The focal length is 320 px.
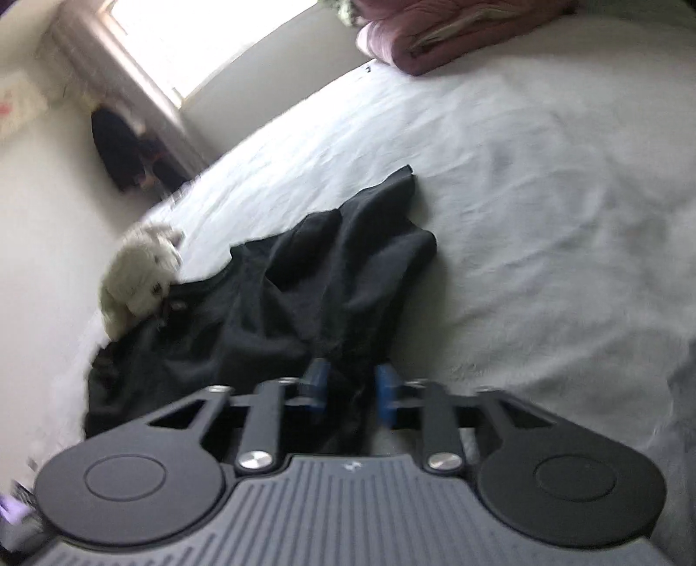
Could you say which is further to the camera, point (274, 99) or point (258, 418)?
point (274, 99)

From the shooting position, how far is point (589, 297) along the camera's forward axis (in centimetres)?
11.7

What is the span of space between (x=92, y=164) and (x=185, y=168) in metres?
0.826

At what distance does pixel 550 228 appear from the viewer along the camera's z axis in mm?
151

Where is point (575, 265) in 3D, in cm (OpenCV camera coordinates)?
(11.0, -1.2, 13.0)

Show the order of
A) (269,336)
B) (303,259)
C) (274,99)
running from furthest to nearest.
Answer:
(274,99)
(303,259)
(269,336)

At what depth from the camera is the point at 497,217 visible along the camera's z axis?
180 millimetres

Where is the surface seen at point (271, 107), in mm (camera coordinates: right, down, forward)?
(-575, -1324, 2040)

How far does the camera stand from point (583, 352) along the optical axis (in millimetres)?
106

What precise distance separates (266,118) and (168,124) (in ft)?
2.548

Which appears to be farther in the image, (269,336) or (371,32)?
(371,32)

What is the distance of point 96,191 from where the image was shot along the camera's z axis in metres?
1.818

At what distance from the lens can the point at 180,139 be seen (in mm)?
2043

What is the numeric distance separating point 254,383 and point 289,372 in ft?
0.096

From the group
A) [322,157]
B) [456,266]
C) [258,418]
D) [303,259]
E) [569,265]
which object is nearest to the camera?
[258,418]

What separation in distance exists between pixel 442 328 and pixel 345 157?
303 millimetres

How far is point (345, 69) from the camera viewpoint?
1829 mm

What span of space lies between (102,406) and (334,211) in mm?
376

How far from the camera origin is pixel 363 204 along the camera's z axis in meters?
0.228

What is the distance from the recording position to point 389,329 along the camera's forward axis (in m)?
0.167

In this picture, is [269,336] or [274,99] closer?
[269,336]

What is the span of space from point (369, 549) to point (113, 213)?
270.8 centimetres

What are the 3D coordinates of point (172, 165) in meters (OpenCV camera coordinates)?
(-1.443, -1.011, 2.197)
